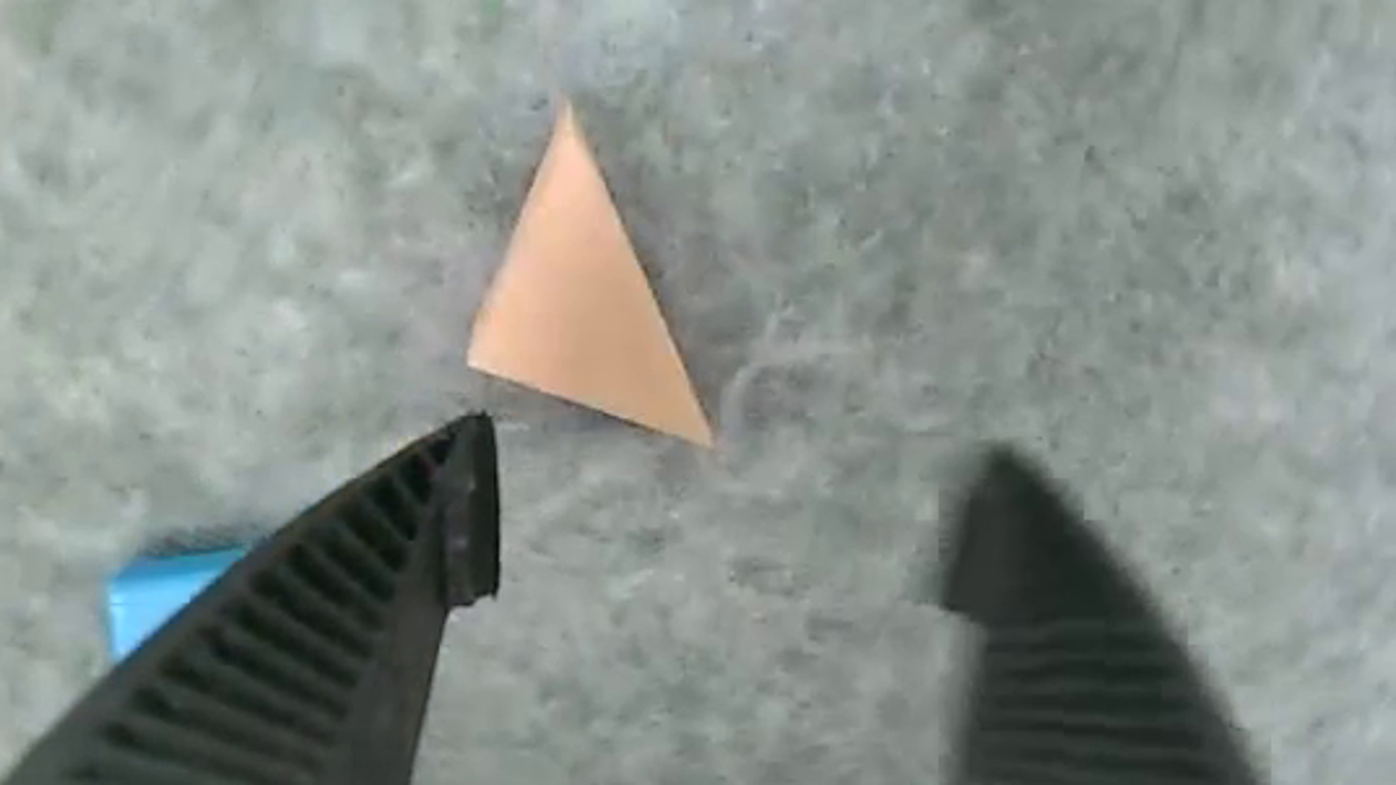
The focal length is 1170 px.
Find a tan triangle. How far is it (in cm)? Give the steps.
Pixel: (578, 305)
Opposite edges: (470, 348), (644, 272)
Apparent size = √((644 - 470)² + (348 - 272)²) = 190 px
Real size ≈ 2.5 cm
Distance from the camera = focal length × real size / apparent size = 1170 × 2.5 / 190 = 15.4 cm
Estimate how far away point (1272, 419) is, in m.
0.175
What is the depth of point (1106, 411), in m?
0.170
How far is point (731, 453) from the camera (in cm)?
16.2
